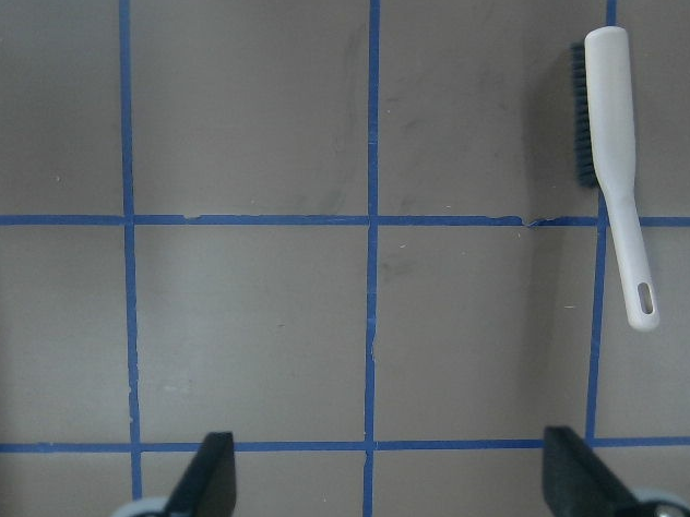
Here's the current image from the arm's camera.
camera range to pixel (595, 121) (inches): 18.2
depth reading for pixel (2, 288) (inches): 20.3
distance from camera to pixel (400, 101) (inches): 19.8
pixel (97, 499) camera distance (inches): 21.4
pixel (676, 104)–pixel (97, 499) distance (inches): 28.9
